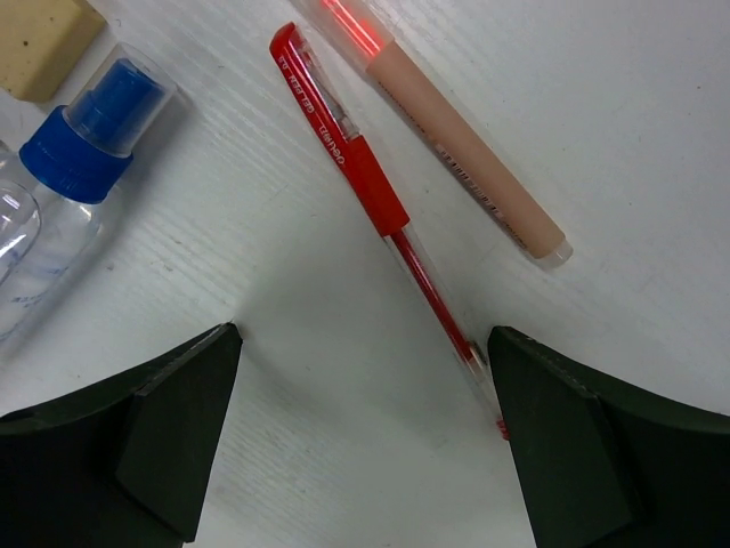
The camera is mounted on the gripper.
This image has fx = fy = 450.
(1) What's the difference between how far the surface at (514, 488) is and how far the red pen @ (365, 183) is from the camera?
Solution: around 3.1 centimeters
(2) What's the difference between how far the surface at (716, 357) is and how far the peach highlighter @ (456, 137) is from the camera?
Solution: around 2.1 centimeters
(3) distance camera the surface at (597, 160)
Solution: around 13.4 centimeters
(4) Give the depth of the surface at (520, 508) relative to the camera.
Solution: around 16.8 centimeters
(5) please estimate depth for the surface at (189, 196)
Solution: around 14.1 centimeters
(6) Which sits in front relative to the camera, the surface at (270, 62) or the surface at (305, 504)?
Solution: the surface at (270, 62)
(7) What distance is there between the peach highlighter @ (456, 137) and the red pen @ (365, 183)?
Solution: around 2.9 centimeters
